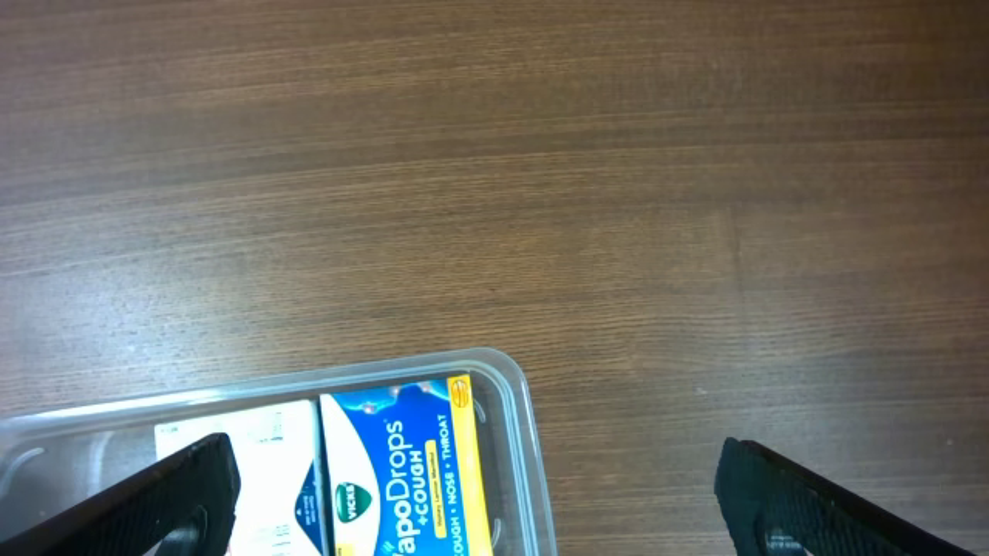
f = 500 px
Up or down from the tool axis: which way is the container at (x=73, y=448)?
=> down
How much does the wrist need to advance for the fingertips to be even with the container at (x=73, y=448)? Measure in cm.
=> 14.9 centimetres
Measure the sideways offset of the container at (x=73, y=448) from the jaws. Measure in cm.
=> 24.6 centimetres to the left
